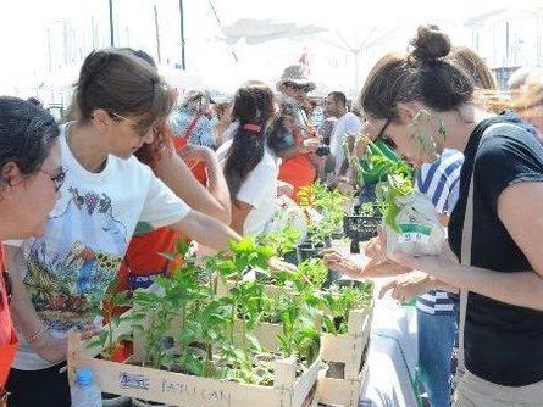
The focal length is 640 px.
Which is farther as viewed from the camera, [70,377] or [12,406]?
[12,406]

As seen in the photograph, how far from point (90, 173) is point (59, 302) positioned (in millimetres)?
407

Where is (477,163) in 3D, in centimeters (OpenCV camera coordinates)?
(49, -9, 155)

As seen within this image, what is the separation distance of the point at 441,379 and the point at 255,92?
1729 mm

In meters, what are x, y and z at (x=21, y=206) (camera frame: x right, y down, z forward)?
(-0.54, 0.01, 1.35)

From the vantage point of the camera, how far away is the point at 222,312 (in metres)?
1.65

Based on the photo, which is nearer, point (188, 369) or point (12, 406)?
point (188, 369)

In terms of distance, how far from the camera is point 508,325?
1.67 m

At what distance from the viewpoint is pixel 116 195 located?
1.99 meters

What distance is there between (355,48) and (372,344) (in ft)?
17.9

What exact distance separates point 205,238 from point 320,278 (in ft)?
1.75

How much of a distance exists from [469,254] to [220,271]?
0.65 metres

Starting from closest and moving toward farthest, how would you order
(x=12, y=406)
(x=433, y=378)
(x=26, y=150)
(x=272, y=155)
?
(x=26, y=150)
(x=12, y=406)
(x=433, y=378)
(x=272, y=155)

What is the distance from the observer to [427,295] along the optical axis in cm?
270

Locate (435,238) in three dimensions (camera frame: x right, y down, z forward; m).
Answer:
(0.43, 0.09, 1.72)

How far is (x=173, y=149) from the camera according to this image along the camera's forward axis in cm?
260

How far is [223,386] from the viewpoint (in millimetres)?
1443

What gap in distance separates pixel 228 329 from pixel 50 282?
23.5 inches

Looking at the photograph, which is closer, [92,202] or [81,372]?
[81,372]

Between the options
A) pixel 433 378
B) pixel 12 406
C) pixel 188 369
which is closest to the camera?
pixel 188 369

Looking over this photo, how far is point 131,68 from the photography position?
190 centimetres

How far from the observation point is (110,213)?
6.47 feet

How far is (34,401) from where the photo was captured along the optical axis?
6.16 feet
